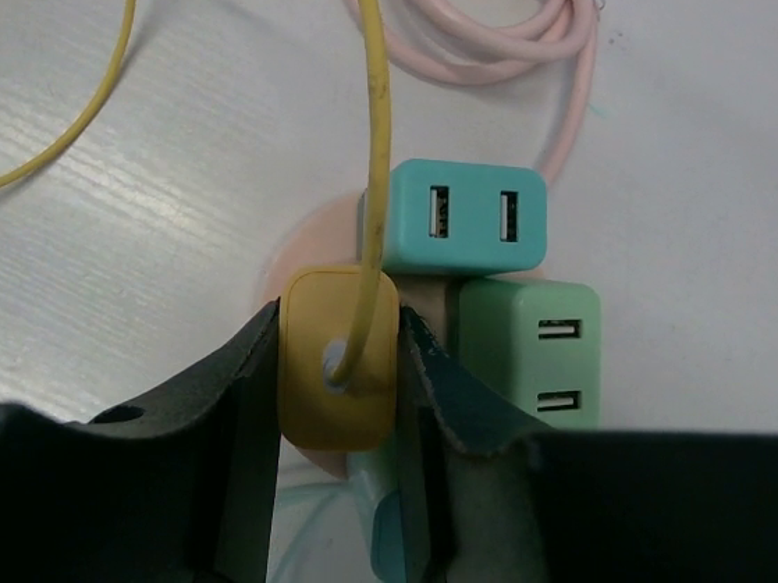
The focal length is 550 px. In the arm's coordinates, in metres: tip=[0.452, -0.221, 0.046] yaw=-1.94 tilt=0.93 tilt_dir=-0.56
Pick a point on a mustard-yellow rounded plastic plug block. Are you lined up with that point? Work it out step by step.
Mustard-yellow rounded plastic plug block: at (326, 416)
Spot straight below the gripper: (343, 317)
Gap right in the image ≈ -0.008 m
Gap up in the image ≈ -0.020 m
Image right, in the arm's axes = (cos(yaw), sin(yaw)) = (cos(-1.94), sin(-1.94)) = (-0.361, -0.933)
Image up, in the arm's axes = (-sin(yaw), cos(yaw)) = (0.933, -0.361)
Move = gap right × image right + gap up × image up = -0.008 × (-0.361, -0.933) + (-0.020) × (0.933, -0.361) = (-0.016, 0.015) m
New position = tip + move = (0.452, -0.221) + (-0.016, 0.015) = (0.436, -0.206) m
Length of the move = √((-0.016)² + 0.015²) = 0.022 m
Lined up (within 0.02 m)? 0.022 ≥ 0.02, so no
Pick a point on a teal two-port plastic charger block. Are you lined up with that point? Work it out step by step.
Teal two-port plastic charger block: at (461, 217)
Spot straight below the gripper: (343, 317)
Gap right in the image ≈ 0.028 m
Gap up in the image ≈ 0.027 m
Image right, in the arm's axes = (cos(yaw), sin(yaw)) = (cos(-1.94), sin(-1.94)) = (-0.361, -0.933)
Image up, in the arm's axes = (-sin(yaw), cos(yaw)) = (0.933, -0.361)
Move = gap right × image right + gap up × image up = 0.028 × (-0.361, -0.933) + 0.027 × (0.933, -0.361) = (0.015, -0.036) m
New position = tip + move = (0.452, -0.221) + (0.015, -0.036) = (0.467, -0.257) m
Length of the move = √(0.015² + (-0.036)²) = 0.039 m
Lined up (within 0.02 m)? 0.039 ≥ 0.02, so no
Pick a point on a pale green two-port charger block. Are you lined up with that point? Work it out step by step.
Pale green two-port charger block: at (526, 336)
Spot straight below the gripper: (343, 317)
Gap right in the image ≈ 0.045 m
Gap up in the image ≈ -0.004 m
Image right, in the arm's axes = (cos(yaw), sin(yaw)) = (cos(-1.94), sin(-1.94)) = (-0.361, -0.933)
Image up, in the arm's axes = (-sin(yaw), cos(yaw)) = (0.933, -0.361)
Move = gap right × image right + gap up × image up = 0.045 × (-0.361, -0.933) + (-0.004) × (0.933, -0.361) = (-0.020, -0.041) m
New position = tip + move = (0.452, -0.221) + (-0.020, -0.041) = (0.432, -0.262) m
Length of the move = √((-0.020)² + (-0.041)²) = 0.046 m
Lined up (within 0.02 m)? 0.046 ≥ 0.02, so no
